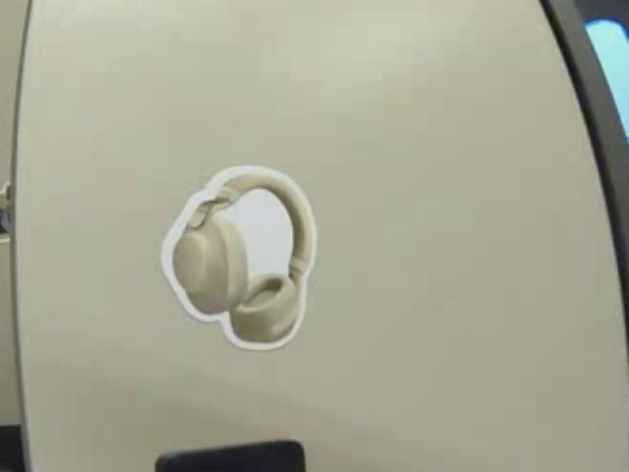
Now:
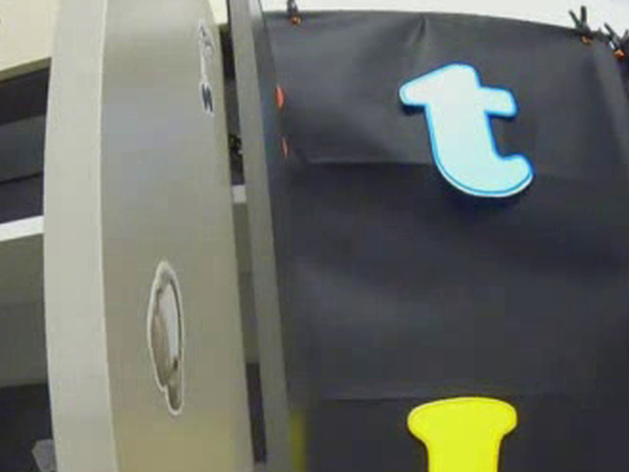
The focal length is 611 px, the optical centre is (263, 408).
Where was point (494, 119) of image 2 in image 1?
out of view
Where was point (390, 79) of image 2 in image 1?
hidden
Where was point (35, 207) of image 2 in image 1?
hidden
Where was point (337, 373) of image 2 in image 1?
hidden
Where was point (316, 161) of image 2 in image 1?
hidden
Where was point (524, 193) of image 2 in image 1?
out of view
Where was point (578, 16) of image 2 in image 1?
out of view
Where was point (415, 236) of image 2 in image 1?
hidden
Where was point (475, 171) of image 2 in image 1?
out of view
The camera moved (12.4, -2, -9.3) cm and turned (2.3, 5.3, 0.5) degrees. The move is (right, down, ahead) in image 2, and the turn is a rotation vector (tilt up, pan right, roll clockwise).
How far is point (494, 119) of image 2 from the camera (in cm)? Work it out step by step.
Match in image 1: out of view, so can't triangulate
Depth: about 74.2 cm
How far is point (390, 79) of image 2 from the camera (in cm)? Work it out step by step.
Match in image 1: hidden, so can't triangulate
Depth: about 75.6 cm
